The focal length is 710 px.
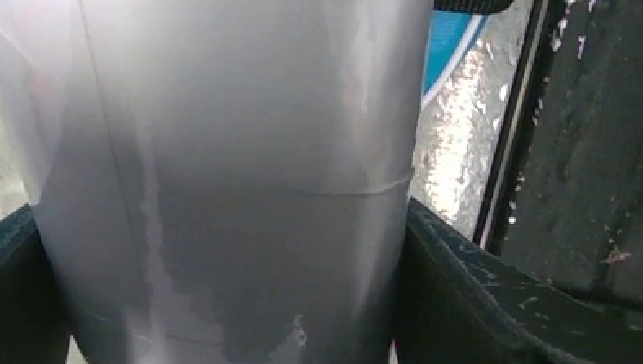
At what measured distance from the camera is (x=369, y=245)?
9.8cm

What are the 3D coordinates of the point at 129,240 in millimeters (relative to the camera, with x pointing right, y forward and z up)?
(-24, 87, -7)

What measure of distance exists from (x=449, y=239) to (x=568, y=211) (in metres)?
0.162

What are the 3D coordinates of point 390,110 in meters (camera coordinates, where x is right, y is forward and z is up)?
(0.008, 0.085, 0.009)

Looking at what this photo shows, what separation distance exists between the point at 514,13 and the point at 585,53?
2.8cm

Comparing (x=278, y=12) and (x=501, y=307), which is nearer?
(x=278, y=12)

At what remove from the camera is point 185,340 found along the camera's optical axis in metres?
0.099

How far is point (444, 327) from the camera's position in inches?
4.08

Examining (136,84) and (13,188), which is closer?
(136,84)

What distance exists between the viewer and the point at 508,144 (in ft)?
0.846

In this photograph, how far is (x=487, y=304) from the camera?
0.297 ft

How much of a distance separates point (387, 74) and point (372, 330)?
0.048 metres

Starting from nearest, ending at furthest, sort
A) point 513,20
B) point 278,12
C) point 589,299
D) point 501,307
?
1. point 278,12
2. point 501,307
3. point 513,20
4. point 589,299

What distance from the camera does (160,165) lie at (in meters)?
0.079

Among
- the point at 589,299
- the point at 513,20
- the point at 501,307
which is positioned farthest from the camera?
the point at 589,299

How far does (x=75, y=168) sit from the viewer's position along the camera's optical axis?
8.2 cm

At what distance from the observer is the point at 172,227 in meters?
0.085

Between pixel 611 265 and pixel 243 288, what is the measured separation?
0.698ft

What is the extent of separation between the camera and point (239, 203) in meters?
0.083

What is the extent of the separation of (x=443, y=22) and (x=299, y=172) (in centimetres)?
15.4

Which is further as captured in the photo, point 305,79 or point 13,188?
point 13,188

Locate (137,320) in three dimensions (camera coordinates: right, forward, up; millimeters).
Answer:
(-26, 98, -19)
